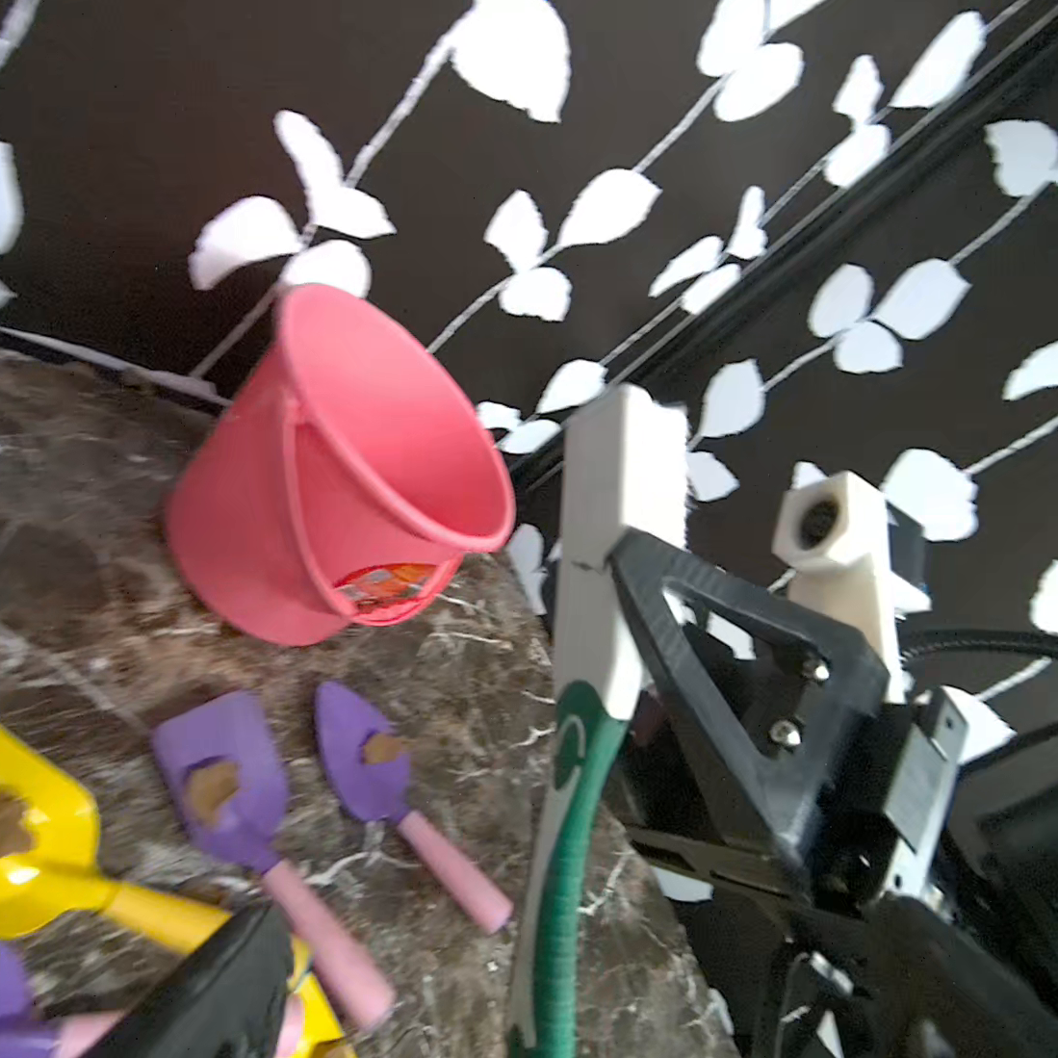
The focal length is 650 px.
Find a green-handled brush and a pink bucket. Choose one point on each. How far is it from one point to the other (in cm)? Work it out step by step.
Green-handled brush: at (628, 438), depth: about 18.9 cm
Pink bucket: at (339, 494), depth: about 38.4 cm
Gap in the image plane: about 15.4 cm
Depth gap = 38.4 - 18.9 = 19.5 cm
Straight-line distance = sqrt(gap in the image plane^2 + depth gap^2) = sqrt(15.4^2 + 19.5^2) = 24.8 cm
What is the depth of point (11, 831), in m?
0.29
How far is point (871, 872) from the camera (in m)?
0.16
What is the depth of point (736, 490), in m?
0.84
